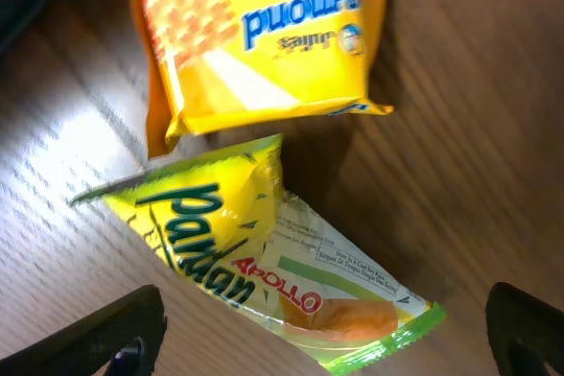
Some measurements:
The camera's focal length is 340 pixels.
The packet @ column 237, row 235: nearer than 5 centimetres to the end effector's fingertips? Yes
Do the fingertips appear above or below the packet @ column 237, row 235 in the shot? Below
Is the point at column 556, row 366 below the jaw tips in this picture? Yes
